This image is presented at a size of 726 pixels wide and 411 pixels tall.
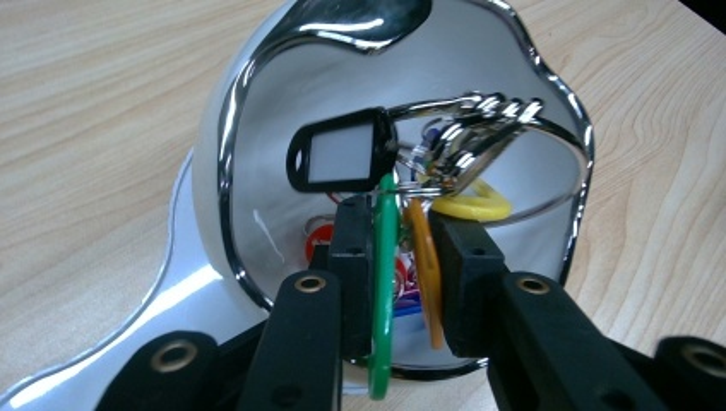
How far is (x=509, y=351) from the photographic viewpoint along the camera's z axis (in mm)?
68

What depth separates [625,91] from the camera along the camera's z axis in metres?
0.28

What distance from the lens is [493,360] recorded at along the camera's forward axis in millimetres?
74

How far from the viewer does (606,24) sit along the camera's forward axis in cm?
30.9

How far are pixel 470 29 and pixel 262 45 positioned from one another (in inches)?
3.34

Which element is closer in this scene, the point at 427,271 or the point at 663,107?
the point at 427,271

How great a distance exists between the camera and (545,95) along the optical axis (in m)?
0.14

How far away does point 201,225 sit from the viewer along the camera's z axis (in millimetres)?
102

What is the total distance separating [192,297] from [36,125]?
0.13 metres

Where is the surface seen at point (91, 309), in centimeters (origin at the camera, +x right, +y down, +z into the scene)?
(-11.9, 4.5, 16.1)

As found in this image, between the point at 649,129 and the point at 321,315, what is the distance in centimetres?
30.1

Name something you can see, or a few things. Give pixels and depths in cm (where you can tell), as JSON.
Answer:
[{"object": "black tag", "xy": [343, 154]}, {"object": "metal key ring", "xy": [480, 115]}, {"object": "orange tag", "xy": [423, 264], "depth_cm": 9.0}, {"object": "green tag", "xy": [386, 283], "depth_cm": 8.3}]

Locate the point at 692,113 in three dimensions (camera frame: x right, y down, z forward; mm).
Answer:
(249, -70, 279)

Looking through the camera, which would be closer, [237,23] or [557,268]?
[557,268]

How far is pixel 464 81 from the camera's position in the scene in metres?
0.15

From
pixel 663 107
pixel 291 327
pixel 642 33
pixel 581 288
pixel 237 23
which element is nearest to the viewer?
pixel 291 327

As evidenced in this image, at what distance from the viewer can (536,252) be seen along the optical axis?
131 mm
